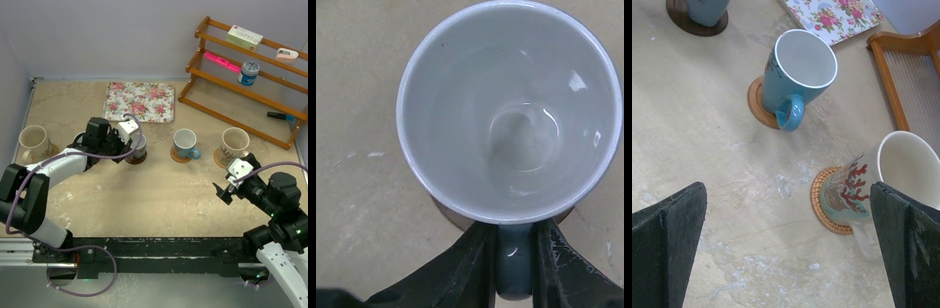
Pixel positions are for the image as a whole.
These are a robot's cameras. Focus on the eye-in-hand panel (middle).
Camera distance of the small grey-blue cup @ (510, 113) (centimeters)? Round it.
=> 15 centimeters.
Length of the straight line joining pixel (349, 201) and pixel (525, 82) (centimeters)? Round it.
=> 13 centimeters.
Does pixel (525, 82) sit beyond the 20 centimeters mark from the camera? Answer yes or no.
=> No.
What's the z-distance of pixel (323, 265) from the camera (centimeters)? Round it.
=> 22 centimeters.
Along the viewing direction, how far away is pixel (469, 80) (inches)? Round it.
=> 5 inches.
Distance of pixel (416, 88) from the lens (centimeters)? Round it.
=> 12 centimeters.
